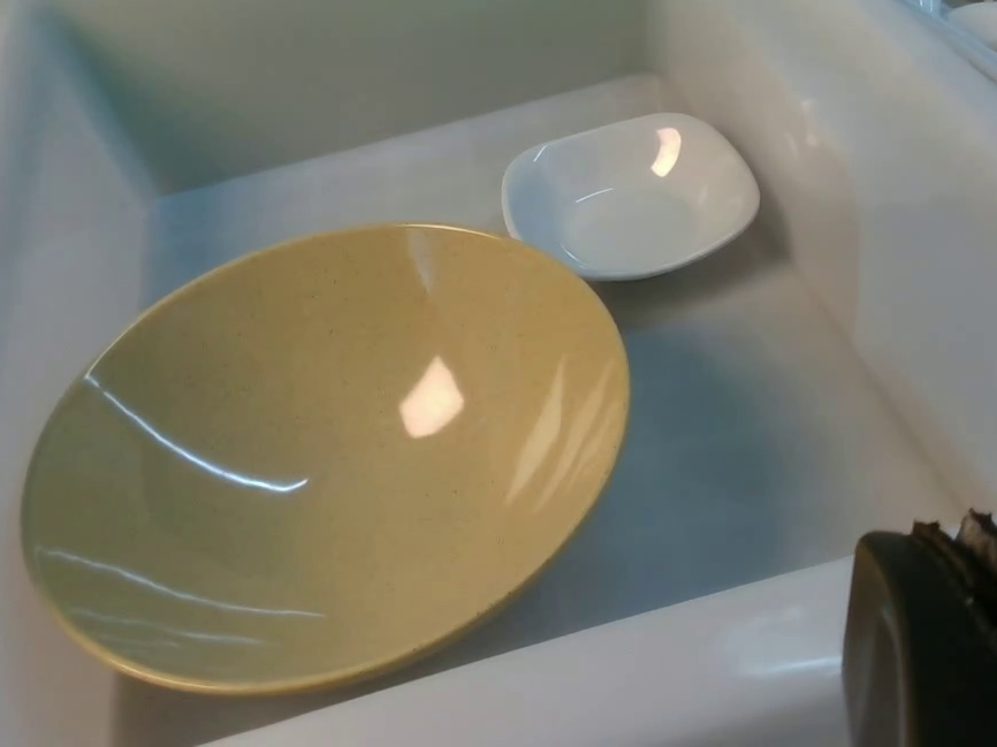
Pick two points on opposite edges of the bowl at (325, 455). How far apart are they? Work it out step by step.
Actual size ≈ 22.4 cm
Edge pixels: (35, 584), (619, 333)
Apparent size = √((619 − 35)² + (584 − 333)²) = 636 px
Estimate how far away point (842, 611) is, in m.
0.24
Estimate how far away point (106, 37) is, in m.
0.62
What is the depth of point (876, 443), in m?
0.45
